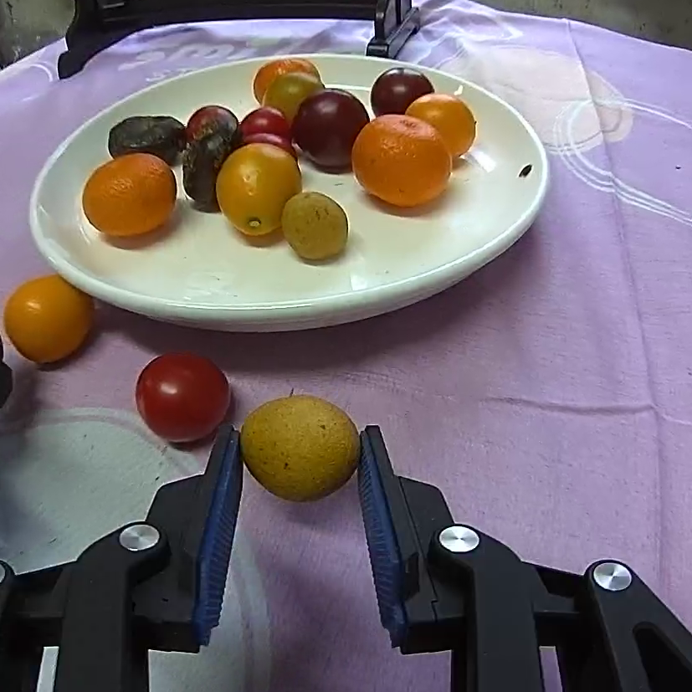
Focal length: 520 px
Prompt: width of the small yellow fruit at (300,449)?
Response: 0.027m.

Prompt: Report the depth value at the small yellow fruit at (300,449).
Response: 0.111m.

